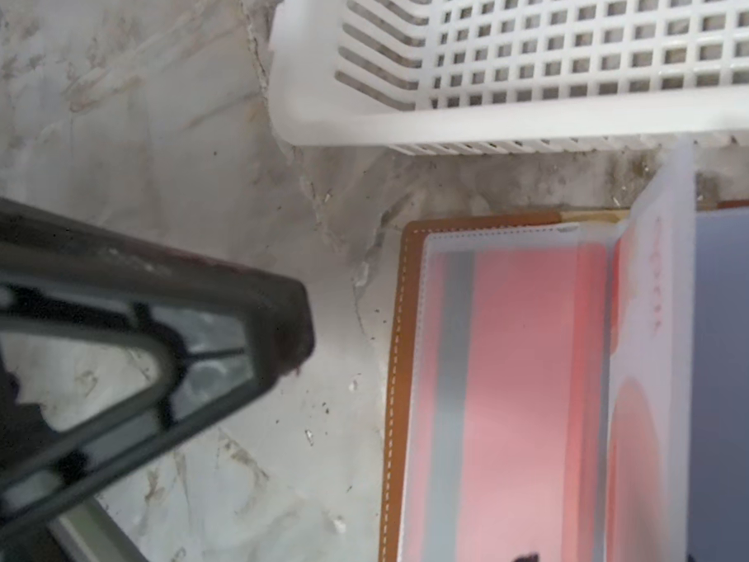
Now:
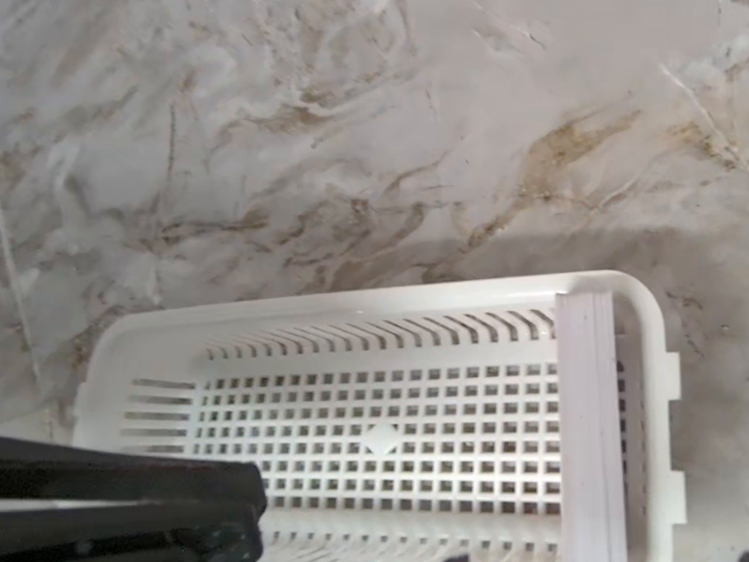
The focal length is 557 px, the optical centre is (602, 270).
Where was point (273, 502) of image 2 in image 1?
[566, 95]
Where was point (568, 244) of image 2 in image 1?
out of view
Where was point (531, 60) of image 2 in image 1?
out of view
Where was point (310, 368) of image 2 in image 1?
out of view
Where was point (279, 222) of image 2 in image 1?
out of view
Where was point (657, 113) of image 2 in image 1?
out of view
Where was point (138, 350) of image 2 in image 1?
out of view
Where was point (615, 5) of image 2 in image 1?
out of view
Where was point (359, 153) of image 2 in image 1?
out of view
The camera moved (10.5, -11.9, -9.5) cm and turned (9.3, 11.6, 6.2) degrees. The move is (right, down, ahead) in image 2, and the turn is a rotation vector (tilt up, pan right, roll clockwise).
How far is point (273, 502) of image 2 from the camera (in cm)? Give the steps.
In image 1: (566, 95)
Lens distortion: small, but non-square pixels can throw off triangulation
Estimated depth ≈ 25.8 cm
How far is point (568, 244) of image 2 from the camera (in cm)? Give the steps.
In image 1: out of view, so can't triangulate
Estimated depth ≈ 25.1 cm
